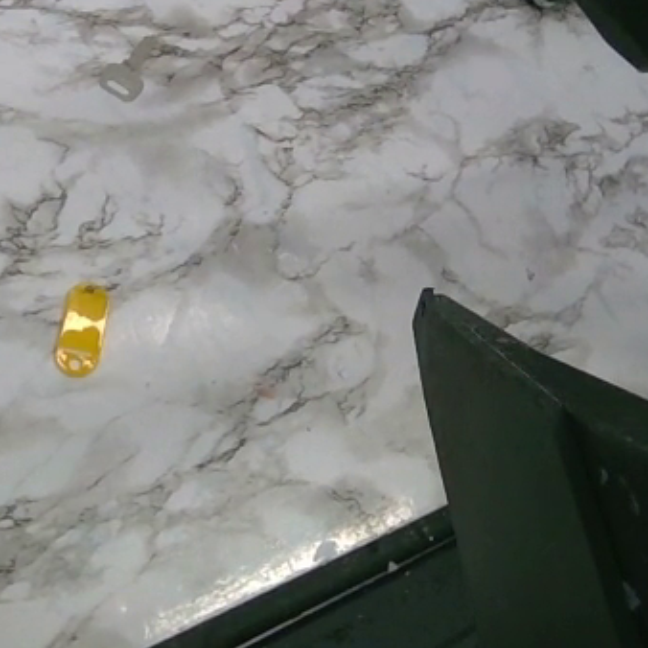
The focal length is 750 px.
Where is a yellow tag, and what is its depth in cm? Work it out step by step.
Pixel: (81, 338)
Edge pixels: (72, 376), (92, 285)
Apparent size = sqrt((92 - 72)^2 + (376 - 285)^2) = 93 px
Physical size: about 4.7 cm
Distance from the camera = focal length * physical size / apparent size = 750 * 4.7 / 93 = 37.9 cm
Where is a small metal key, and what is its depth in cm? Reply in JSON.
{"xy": [119, 79], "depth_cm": 44.6}
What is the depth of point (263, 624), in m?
0.360
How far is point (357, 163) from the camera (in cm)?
49.0
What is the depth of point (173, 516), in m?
0.363
